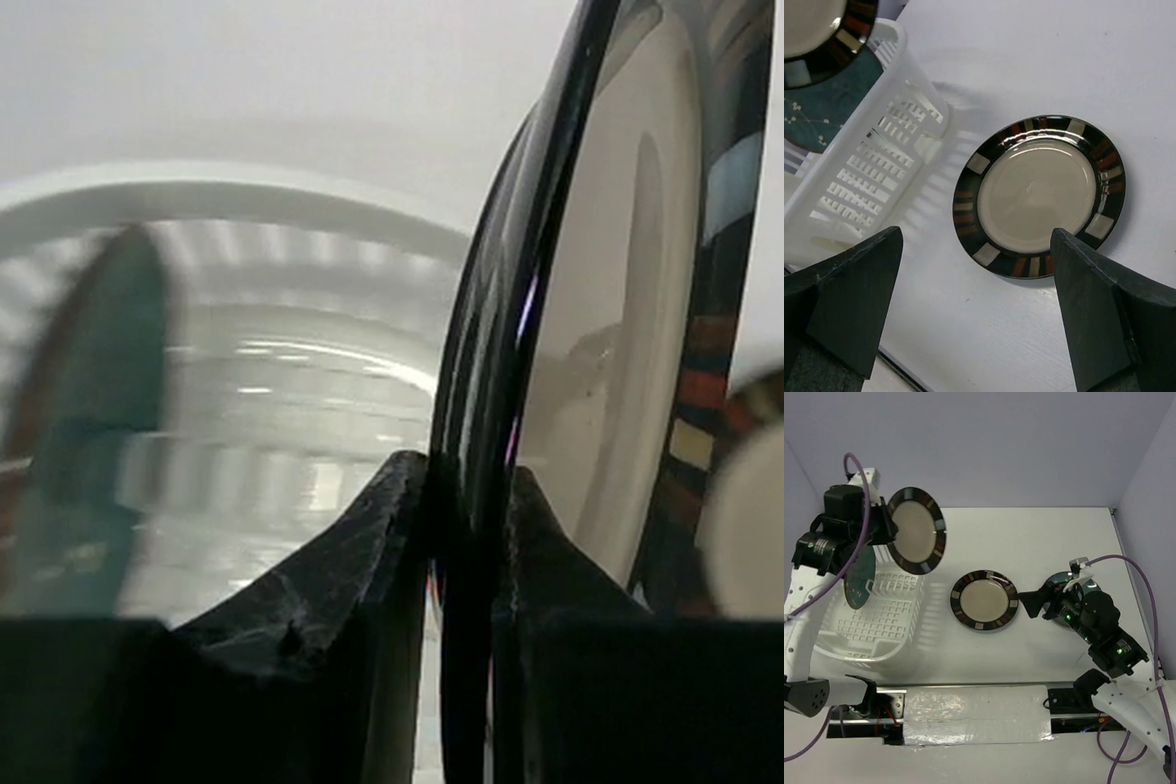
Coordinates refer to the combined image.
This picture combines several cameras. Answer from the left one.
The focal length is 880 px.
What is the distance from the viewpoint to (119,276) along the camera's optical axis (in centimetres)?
34.0

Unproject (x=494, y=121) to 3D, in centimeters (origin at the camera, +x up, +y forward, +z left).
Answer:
(16.5, 53.1, -6.3)

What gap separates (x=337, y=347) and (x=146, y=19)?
0.747ft

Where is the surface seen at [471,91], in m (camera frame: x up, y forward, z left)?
(0.184, 0.534, -0.049)

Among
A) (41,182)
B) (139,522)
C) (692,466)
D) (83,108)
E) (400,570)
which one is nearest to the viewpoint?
(400,570)

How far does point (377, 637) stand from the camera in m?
0.084

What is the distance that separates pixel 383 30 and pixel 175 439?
27.5 centimetres

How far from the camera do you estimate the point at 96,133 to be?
1.702ft

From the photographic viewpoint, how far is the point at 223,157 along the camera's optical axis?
51.9 centimetres

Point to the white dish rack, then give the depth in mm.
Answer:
(296, 271), 506 mm

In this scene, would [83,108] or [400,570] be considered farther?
[83,108]

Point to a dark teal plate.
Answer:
(81,428)

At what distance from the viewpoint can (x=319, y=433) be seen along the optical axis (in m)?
0.493

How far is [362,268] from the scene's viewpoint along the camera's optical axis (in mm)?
511

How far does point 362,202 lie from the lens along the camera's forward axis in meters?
0.360

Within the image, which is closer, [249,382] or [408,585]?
[408,585]

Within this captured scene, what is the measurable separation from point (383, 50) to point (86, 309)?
296 mm

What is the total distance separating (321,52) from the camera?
1.751ft

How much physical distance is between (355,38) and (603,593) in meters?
0.508
